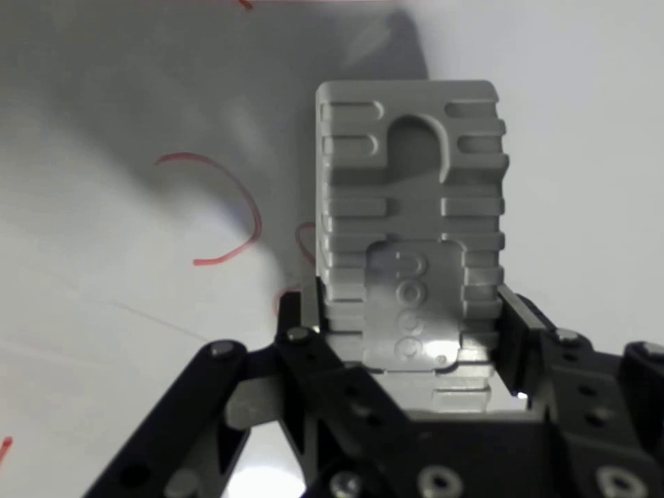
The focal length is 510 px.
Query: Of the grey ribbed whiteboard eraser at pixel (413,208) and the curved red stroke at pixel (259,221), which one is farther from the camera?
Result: curved red stroke
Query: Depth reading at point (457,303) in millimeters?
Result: 144
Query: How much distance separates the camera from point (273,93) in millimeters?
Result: 173
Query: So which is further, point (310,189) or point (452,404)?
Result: point (310,189)
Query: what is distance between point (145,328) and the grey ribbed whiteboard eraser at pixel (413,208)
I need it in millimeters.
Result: 104
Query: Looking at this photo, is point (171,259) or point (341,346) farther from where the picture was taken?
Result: point (171,259)
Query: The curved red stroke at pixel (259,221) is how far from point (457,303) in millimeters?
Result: 77
